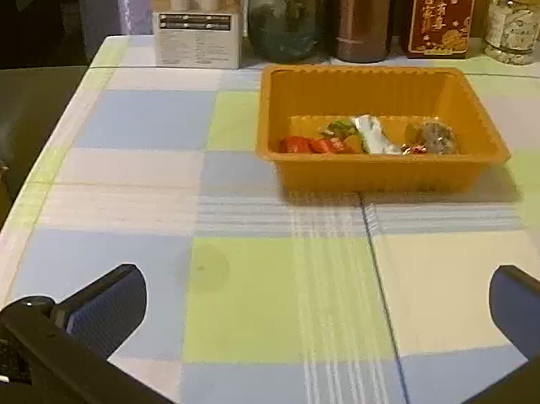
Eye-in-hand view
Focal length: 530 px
If this photo were flipped top-to-bottom, on which side would the orange tray at <474, 108> appear, right or left?

Right.

Is the orange tray at <474, 108> farther from the left or right edge of the photo?

Left.

